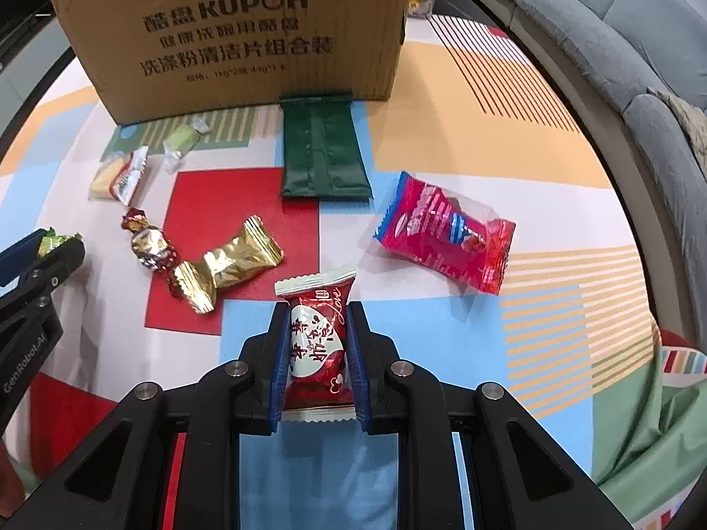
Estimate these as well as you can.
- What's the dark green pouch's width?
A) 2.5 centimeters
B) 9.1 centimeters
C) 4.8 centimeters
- C
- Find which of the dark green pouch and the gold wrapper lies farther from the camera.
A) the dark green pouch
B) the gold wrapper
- A
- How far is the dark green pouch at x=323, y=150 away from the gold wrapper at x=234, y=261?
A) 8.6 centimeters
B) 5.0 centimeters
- A
